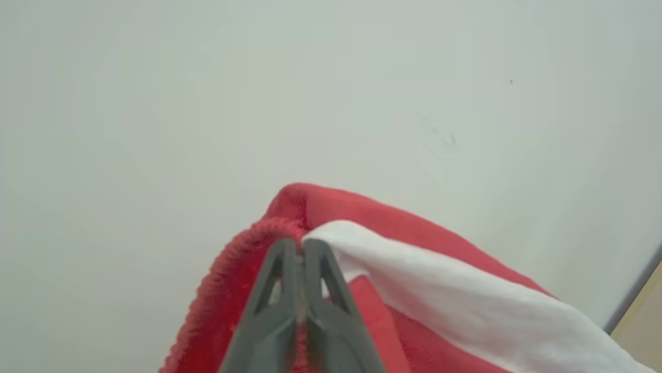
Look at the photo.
> Which is nearer to the camera, would you say: pixel (x=33, y=306) or pixel (x=339, y=24)?
Pixel (x=33, y=306) is in front.
> between pixel (x=40, y=312) and pixel (x=22, y=7) which is further from camera
pixel (x=40, y=312)
> In three-dimensional space, how far apart are pixel (x=40, y=312) and pixel (x=271, y=138)?
It comes to 25.8cm.
> In this image, which is closer: pixel (x=271, y=138) or pixel (x=94, y=51)?
Pixel (x=94, y=51), by the look of it.
